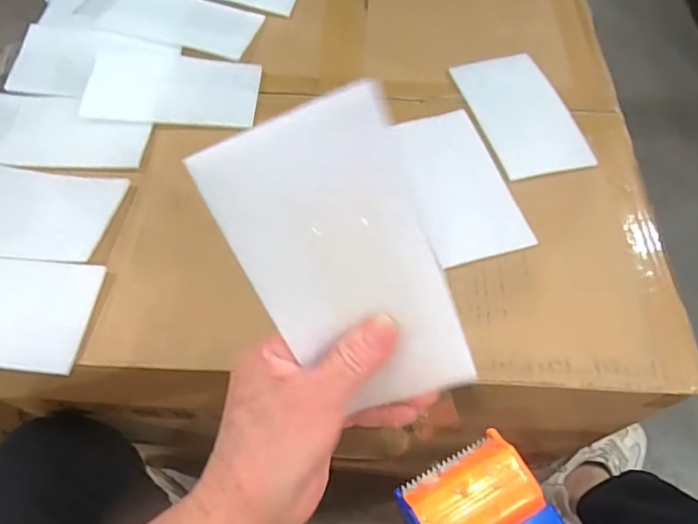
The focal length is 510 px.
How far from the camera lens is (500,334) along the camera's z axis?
345 millimetres

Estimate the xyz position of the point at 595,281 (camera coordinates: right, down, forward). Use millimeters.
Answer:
(179, 14, 369)

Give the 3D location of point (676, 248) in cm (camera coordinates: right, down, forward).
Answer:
(65.1, -2.7, 101.3)

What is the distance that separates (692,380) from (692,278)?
2.468ft

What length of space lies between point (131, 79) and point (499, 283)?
0.362 metres

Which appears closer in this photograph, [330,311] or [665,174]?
[330,311]

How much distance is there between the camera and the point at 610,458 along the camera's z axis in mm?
751

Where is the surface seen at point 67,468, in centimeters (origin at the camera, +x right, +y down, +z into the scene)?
(-22.9, 16.8, 41.4)

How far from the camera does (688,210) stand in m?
1.050

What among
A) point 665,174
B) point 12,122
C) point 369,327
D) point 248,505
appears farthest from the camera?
point 665,174

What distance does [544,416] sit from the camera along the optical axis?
0.406 meters

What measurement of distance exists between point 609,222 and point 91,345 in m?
0.387

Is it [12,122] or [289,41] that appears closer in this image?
[12,122]

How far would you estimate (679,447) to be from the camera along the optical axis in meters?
0.850

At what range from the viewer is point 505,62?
0.485 metres

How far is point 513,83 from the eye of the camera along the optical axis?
1.544ft

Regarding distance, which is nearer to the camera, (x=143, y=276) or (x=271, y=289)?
(x=271, y=289)

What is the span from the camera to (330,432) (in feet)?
0.722

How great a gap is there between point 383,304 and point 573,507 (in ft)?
2.156

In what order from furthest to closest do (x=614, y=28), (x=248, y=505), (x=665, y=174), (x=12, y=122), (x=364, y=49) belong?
(x=614, y=28), (x=665, y=174), (x=364, y=49), (x=12, y=122), (x=248, y=505)

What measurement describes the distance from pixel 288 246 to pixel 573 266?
9.85 inches

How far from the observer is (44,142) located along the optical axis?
422 mm

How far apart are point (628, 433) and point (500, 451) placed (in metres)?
0.733
